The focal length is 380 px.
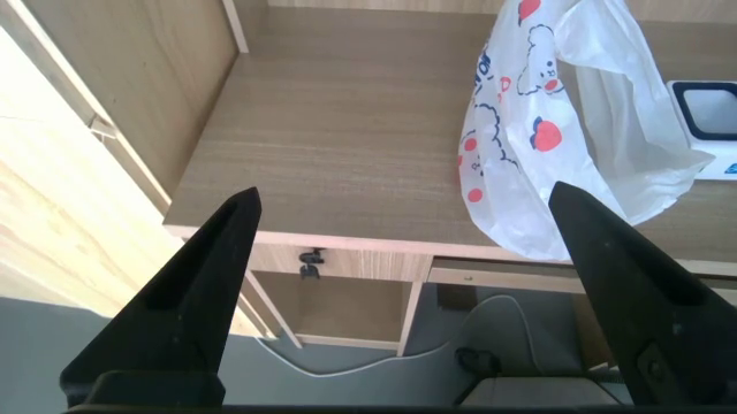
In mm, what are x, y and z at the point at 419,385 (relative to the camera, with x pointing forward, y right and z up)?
(985, 138, -443)

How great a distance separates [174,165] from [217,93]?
0.145 metres

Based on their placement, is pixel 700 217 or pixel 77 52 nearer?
pixel 77 52

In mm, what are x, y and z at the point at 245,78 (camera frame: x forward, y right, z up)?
(584, -186, 211)

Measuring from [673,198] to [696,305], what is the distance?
34.8 centimetres

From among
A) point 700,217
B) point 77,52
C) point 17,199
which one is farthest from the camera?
point 17,199

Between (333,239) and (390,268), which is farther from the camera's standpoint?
(390,268)

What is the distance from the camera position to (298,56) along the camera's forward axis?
614mm

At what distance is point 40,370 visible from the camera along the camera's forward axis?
107.0 cm

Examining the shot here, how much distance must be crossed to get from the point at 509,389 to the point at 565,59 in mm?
837

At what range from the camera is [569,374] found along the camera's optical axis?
99.5cm

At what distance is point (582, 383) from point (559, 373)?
69mm

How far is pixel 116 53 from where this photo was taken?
0.386 m

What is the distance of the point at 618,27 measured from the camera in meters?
0.436

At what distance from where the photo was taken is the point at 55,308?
3.850ft

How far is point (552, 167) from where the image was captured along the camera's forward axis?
33.5cm

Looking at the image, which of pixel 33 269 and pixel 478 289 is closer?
pixel 33 269

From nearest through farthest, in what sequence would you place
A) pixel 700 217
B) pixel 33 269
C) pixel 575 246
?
pixel 575 246 < pixel 700 217 < pixel 33 269

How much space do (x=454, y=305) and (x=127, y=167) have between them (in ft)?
2.993

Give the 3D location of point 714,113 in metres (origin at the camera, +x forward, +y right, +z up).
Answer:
(0.454, 0.420, 0.124)

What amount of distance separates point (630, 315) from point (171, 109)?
1.724 feet

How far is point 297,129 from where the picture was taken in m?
0.522

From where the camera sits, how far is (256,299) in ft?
2.791
